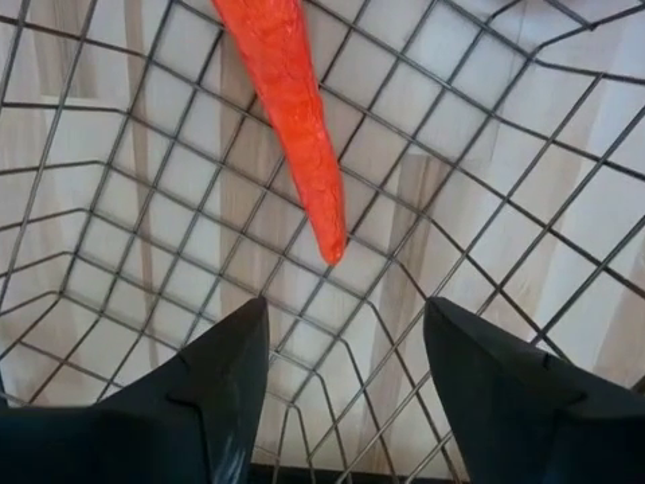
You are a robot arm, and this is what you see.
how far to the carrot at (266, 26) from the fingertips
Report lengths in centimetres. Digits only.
11.4
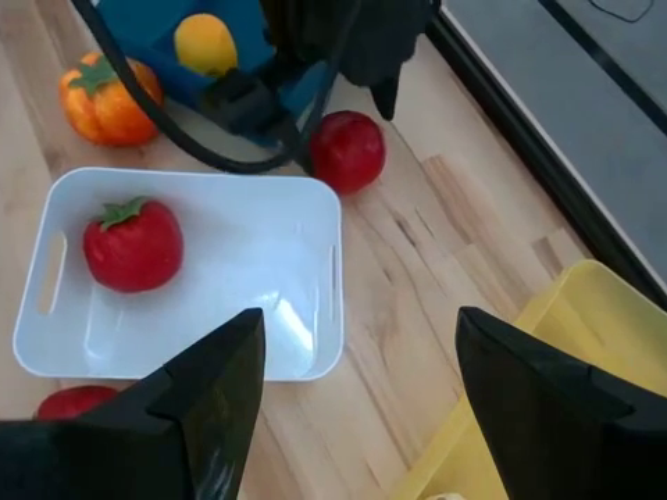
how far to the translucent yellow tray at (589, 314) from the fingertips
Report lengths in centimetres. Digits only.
35.4
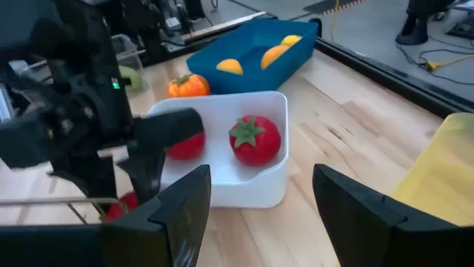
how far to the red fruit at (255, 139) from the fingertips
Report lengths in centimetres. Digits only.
18.7
